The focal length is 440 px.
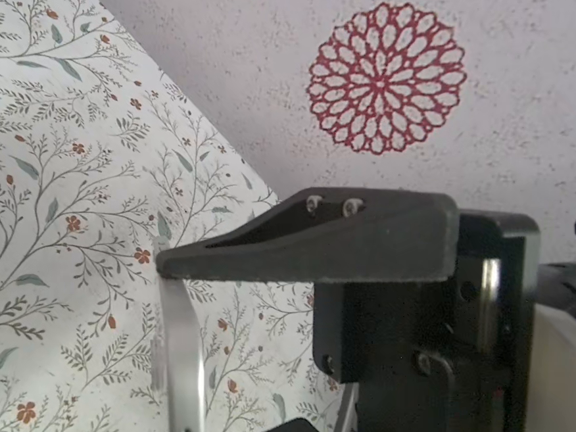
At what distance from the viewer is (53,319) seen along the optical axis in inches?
11.76

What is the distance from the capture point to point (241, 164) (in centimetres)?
58.5

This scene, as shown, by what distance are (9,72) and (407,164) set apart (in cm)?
49.6

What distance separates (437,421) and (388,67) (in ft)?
1.67

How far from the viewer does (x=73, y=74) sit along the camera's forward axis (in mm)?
448

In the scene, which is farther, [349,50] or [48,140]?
[349,50]

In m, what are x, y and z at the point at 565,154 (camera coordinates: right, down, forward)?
(0.275, -0.059, 0.594)

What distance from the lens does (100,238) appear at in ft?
1.21

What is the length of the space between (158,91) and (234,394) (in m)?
0.35

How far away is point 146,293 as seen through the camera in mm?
376

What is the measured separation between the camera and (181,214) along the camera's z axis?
457 mm

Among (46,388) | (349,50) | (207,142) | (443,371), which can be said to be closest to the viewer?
(443,371)

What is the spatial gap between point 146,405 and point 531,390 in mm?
259

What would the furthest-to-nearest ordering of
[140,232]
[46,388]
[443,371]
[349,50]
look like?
[349,50]
[140,232]
[46,388]
[443,371]

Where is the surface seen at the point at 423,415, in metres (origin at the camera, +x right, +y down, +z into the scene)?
(0.040, 0.060, 0.162)

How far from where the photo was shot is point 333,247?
0.447ft

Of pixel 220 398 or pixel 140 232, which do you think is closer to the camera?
pixel 220 398

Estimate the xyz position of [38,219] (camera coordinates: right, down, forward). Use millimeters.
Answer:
(-206, 2, 331)

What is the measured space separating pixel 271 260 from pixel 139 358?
9.84 inches

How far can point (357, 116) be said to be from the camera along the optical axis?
2.103 feet

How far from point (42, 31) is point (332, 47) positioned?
1.184 feet

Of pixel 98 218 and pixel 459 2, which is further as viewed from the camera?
pixel 459 2

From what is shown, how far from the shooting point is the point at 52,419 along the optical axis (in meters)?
0.27
